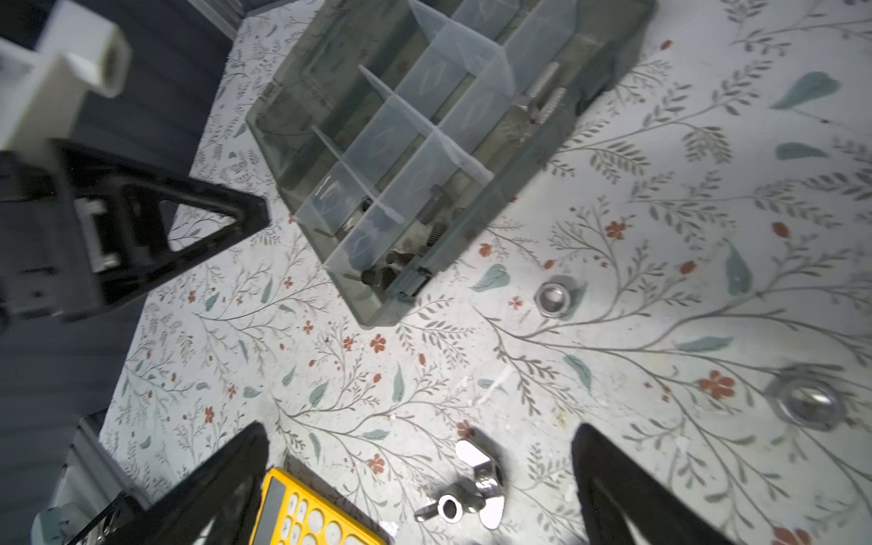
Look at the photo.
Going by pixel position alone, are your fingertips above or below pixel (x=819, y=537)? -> In the 2D image, the fingertips are above pixel (x=819, y=537).
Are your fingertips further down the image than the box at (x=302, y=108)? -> Yes.
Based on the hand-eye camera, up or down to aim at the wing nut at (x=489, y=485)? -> Nudge it down.
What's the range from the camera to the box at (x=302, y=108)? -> Estimated at 0.421 m.
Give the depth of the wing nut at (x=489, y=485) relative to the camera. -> Looks like 0.211 m.
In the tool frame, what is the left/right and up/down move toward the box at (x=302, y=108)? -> Shift 0.156 m to the left and 0.079 m up.
